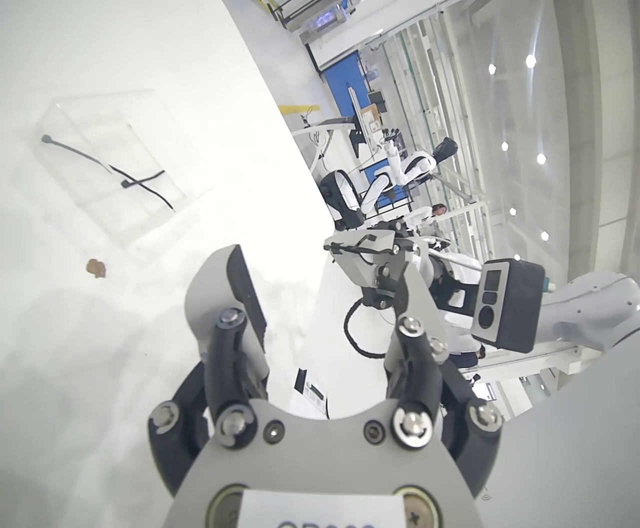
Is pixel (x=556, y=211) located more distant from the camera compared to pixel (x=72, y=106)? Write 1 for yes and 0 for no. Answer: 1
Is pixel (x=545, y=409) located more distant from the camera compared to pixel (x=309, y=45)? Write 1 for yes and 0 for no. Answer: 0
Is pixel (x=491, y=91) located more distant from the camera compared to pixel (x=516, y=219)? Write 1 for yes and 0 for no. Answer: 0
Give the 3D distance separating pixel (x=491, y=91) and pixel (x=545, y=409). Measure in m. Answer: 6.04 m.
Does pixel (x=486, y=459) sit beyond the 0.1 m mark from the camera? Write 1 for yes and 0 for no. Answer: 0
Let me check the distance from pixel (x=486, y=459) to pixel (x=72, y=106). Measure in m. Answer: 0.32 m.
